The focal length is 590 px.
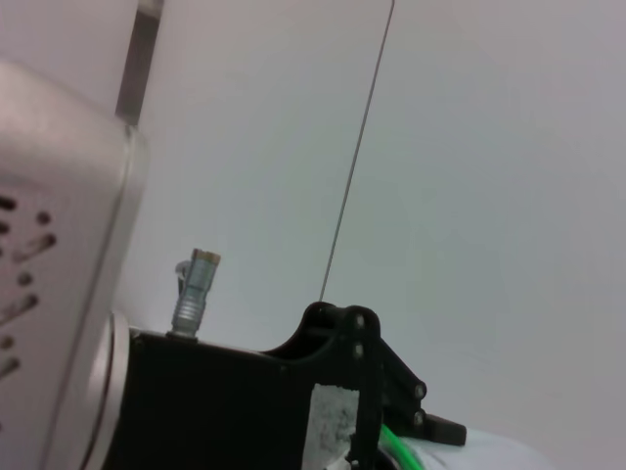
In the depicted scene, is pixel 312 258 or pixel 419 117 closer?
pixel 419 117

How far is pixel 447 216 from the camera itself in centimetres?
48.9

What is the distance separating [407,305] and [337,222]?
113mm

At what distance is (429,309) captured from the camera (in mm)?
490

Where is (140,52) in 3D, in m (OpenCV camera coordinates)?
(-0.243, -0.249, 0.809)

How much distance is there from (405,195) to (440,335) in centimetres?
12.4

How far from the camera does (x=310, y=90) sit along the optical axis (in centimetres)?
61.8

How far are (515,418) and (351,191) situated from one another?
0.244 m

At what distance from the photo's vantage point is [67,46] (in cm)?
74.7

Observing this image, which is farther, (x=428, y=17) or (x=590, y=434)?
(x=428, y=17)

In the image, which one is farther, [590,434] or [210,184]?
[210,184]

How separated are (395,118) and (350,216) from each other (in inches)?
3.88

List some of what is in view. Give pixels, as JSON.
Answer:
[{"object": "strip", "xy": [396, 442]}]

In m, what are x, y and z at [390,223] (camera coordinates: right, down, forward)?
(0.063, -0.011, 0.526)

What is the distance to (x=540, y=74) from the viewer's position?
451 mm

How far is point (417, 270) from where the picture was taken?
502 mm

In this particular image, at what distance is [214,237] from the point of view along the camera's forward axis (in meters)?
0.697

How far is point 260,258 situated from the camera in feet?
2.109
